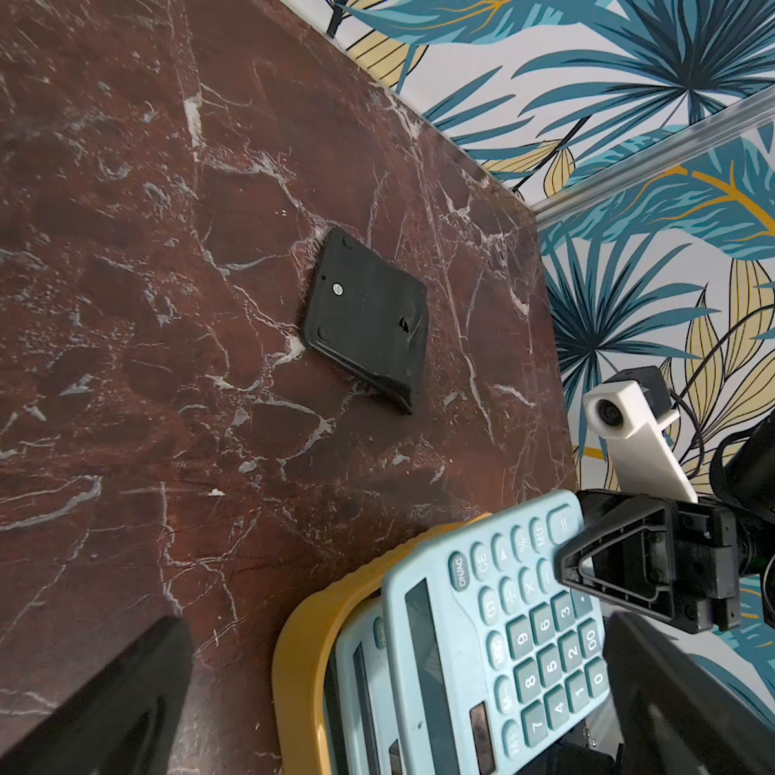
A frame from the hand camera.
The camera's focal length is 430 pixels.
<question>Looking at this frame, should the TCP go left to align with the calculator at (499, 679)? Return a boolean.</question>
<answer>False</answer>
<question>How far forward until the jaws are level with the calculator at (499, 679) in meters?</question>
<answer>0.067 meters more.</answer>
